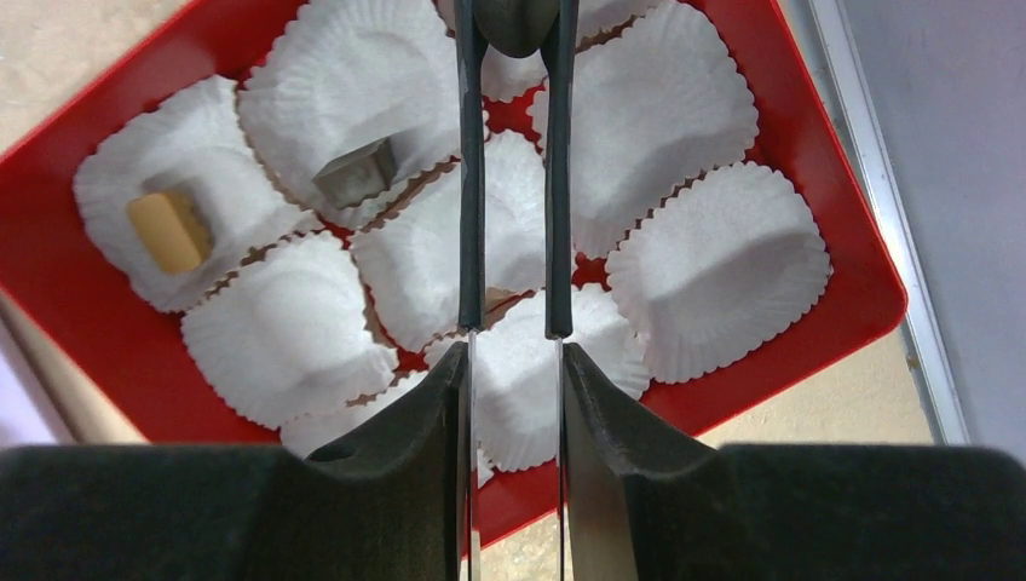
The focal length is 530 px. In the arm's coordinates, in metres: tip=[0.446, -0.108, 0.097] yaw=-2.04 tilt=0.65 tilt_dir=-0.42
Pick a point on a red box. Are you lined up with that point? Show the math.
Red box: pixel (69, 289)
Going straight down, the gripper lands at: (523, 301)
Offset right in the image: about -0.163 m
Offset up in the image: about 0.009 m
Image right, in the arm's axes = (cos(yaw), sin(yaw)) = (cos(-2.04), sin(-2.04)) = (-0.452, -0.892)
Image up, in the arm's axes = (-sin(yaw), cos(yaw)) = (0.892, -0.452)
Move = offset right * image right + offset up * image up = -0.163 * (-0.452, -0.892) + 0.009 * (0.892, -0.452) = (0.082, 0.141) m
New position = tip + move = (0.446, -0.108) + (0.082, 0.141) = (0.528, 0.033) m
Distance to move = sqrt(0.082^2 + 0.141^2) = 0.163 m
Lined up (within 0.02 m)? 0.163 >= 0.02, so no
